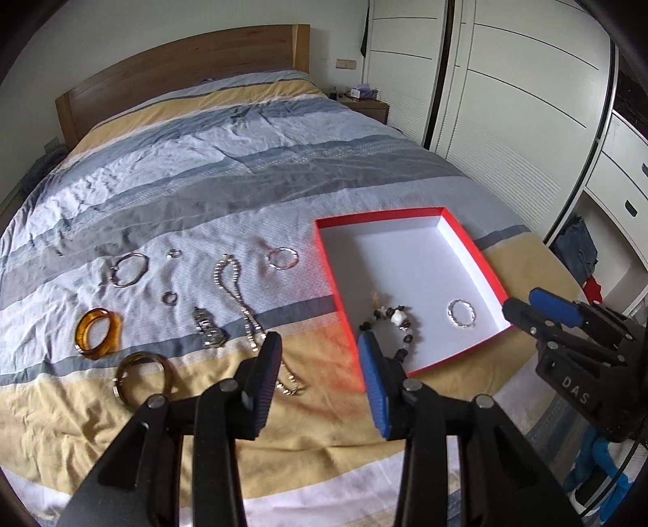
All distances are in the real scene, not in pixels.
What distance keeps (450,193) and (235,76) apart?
1.469 meters

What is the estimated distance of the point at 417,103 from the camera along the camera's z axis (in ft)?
3.952

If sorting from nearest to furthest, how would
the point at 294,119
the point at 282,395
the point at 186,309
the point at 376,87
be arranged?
the point at 282,395 < the point at 186,309 < the point at 294,119 < the point at 376,87

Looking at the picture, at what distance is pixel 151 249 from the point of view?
0.319 metres

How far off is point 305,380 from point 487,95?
137.2 centimetres

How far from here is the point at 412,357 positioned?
0.236 m

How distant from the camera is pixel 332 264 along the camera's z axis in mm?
308

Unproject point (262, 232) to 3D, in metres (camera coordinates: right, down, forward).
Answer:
(-0.082, -0.057, 0.343)

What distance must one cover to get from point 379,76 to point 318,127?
1310mm

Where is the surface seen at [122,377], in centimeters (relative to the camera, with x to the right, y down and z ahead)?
(-22.3, 11.8, 19.5)

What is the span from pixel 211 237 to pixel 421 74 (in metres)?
1.554

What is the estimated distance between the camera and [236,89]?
3.318 ft

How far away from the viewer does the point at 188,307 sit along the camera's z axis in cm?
26.3

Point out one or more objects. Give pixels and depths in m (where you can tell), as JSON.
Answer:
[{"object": "twisted silver bangle", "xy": [462, 314]}, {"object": "silver chain", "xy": [235, 294]}, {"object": "thin hoop", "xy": [128, 270]}, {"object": "amber bangle", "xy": [97, 333]}, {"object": "bronze bangle", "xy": [142, 377]}, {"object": "striped bedspread", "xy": [203, 162], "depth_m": 0.510}]

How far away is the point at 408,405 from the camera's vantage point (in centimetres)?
7.0

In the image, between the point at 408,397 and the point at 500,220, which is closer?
the point at 408,397

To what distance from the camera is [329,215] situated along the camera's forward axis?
36.6 cm

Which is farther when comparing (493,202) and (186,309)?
(493,202)
